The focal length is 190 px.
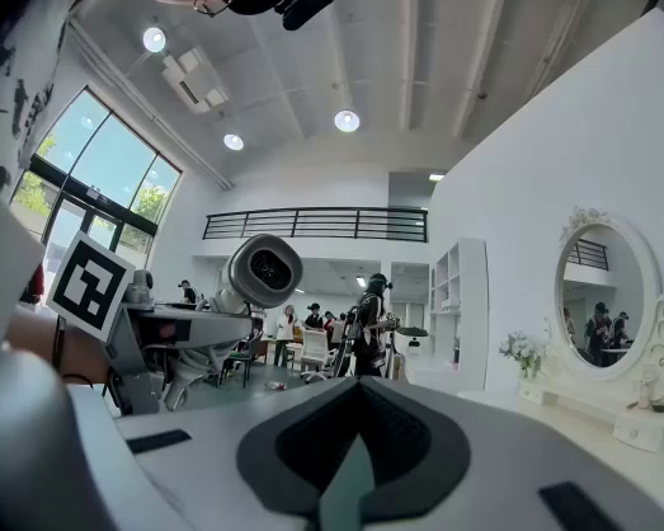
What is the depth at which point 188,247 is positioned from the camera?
481.9 centimetres

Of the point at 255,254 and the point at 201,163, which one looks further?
the point at 201,163

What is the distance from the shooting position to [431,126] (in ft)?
12.068

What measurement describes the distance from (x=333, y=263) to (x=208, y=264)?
158.42 inches

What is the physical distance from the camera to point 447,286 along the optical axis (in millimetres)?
1732

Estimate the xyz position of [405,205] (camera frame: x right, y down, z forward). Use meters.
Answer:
(1.628, -1.385, 4.051)

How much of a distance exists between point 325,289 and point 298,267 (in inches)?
195.32

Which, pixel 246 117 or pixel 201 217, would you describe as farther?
pixel 201 217

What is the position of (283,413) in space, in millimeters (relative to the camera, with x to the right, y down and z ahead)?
(-20, 56, 62)

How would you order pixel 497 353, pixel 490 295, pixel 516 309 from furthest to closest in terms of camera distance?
pixel 490 295 → pixel 497 353 → pixel 516 309

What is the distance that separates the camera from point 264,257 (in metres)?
0.178

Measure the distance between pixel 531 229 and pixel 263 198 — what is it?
5.333m

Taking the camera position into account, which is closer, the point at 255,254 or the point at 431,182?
the point at 255,254

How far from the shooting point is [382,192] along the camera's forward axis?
4.069 meters

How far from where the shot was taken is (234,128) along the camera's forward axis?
14.206 ft

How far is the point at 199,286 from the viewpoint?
512.0 centimetres

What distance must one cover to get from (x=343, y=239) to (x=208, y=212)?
14.383 ft

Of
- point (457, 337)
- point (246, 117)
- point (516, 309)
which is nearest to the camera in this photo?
point (516, 309)

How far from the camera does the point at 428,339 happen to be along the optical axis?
242.2 centimetres

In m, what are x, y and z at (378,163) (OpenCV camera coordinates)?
(1.067, -2.467, 4.250)

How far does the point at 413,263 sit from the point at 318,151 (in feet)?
12.012

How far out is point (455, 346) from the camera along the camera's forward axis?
156.9cm

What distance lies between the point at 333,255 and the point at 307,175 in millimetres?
2340
